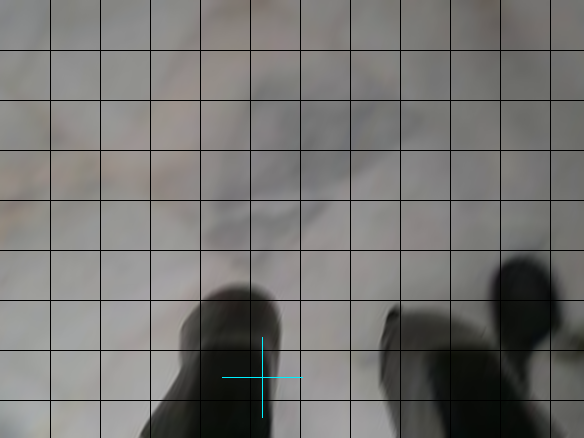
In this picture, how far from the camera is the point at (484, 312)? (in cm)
approx. 63 cm
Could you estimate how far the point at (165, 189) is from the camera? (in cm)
approx. 65 cm
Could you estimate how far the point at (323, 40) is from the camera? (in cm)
approx. 65 cm
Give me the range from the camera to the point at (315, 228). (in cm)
approx. 64 cm
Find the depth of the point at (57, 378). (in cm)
approx. 64 cm
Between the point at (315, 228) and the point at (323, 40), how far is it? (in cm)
approx. 20 cm
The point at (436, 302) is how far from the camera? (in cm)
approx. 63 cm
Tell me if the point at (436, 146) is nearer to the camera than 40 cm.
no
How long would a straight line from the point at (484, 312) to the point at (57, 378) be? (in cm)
approx. 47 cm
